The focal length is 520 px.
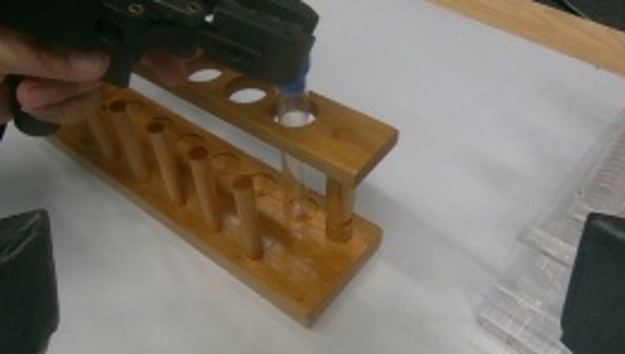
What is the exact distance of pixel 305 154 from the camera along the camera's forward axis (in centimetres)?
23.1

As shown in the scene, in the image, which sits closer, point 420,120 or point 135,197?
point 135,197

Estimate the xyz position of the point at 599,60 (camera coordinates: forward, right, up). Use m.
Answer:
(0.456, 0.232, 0.094)

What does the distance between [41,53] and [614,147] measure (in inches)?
8.80

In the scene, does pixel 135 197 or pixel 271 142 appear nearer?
pixel 271 142

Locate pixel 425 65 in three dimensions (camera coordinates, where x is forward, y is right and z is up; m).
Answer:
(0.418, 0.085, 0.086)

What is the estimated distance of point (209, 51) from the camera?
20.0cm

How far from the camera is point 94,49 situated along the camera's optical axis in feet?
0.606

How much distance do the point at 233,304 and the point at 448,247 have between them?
124 mm

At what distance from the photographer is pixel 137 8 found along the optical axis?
0.180 metres

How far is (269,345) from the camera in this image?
25.4cm

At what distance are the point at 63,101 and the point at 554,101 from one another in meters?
0.324

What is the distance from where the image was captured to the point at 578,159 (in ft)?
1.138

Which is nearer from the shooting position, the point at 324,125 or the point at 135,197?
the point at 324,125

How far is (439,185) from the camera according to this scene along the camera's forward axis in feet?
1.088

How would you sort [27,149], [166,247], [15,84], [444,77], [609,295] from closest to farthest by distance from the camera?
1. [609,295]
2. [15,84]
3. [166,247]
4. [27,149]
5. [444,77]

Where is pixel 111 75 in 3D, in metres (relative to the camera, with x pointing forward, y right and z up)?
(0.201, -0.080, 0.041)

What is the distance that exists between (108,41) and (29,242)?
0.129 m

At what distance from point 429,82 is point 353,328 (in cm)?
21.4

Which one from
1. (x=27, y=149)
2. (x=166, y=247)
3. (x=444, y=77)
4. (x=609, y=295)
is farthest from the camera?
(x=444, y=77)

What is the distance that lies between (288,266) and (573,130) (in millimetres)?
223

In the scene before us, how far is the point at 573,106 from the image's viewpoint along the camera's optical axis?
1.258 ft

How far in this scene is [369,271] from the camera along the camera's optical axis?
286mm
